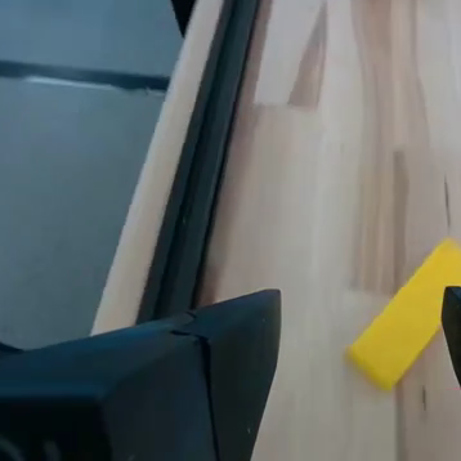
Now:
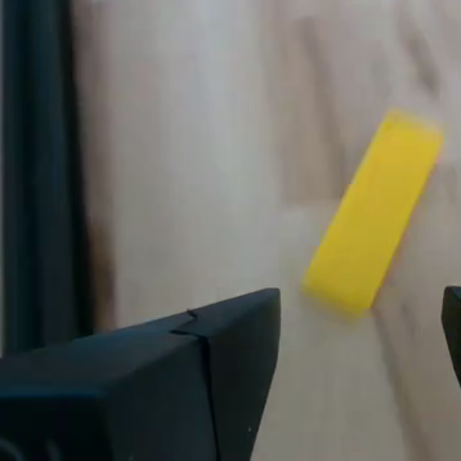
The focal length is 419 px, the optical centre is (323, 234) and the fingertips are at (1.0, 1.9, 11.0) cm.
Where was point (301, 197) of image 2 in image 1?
[362, 288]
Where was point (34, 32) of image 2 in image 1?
[212, 120]
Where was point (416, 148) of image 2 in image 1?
out of view
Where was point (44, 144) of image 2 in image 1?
[197, 198]
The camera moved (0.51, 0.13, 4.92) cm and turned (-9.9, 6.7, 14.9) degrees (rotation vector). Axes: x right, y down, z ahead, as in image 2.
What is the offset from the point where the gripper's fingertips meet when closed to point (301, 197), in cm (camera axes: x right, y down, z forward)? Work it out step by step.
Same point in image 1: (362, 288)
Lens distortion: small
Corrected for the turn = (362, 288) rotated by (9.9, -6.7, -14.9) degrees = (316, 211)
Disparity in x = 316 - 301 = 15 px
Pixels from centre = 316 - 323 = -7 px
Depth = (focal length * move right - pixels from centre * move ahead) / disparity = (419 * 0.51 - (-7) * 4.92) / 15 = (213.69 - (-34.44)) / 15 = 248.13 / 15 = 16.5 cm
Right of the camera = (x - centre x) * depth / focal length = (301 - 323) * 16.5 / 419 = -0.9 cm
Down from the camera = (y - centre y) * depth / focal length = (197 - 234) * 16.5 / 419 = -1.5 cm
From the fingertips = (right, down, depth) - fingertips = (-0.9, -1.5, 16.5) - (1.0, 1.9, 11.0) = (-1.9, -3.4, 5.5) cm
Would the fingertips close on that exact spot? no
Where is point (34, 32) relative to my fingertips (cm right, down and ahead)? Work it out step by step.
Same point in image 1: (212, 120)
Lens distortion: small
Corrected for the turn = (212, 120) rotated by (9.9, -6.7, -14.9) degrees = (111, 75)
Disparity in x = 111 - 34 = 77 px
Pixels from centre = 111 - 323 = -212 px
Depth = (focal length * move right - pixels from centre * move ahead) / disparity = (419 * 0.51 - (-212) * 4.92) / 77 = (213.69 - (-1043.04)) / 77 = 1256.73 / 77 = 16.3 cm
Right of the camera ~ -11.5 cm
Down from the camera ~ -7.9 cm
From the fingertips = (right, down, depth) - fingertips = (-11.5, -7.9, 16.3) - (1.0, 1.9, 11.0) = (-12.5, -9.8, 5.3) cm
Would the fingertips close on that exact spot? no
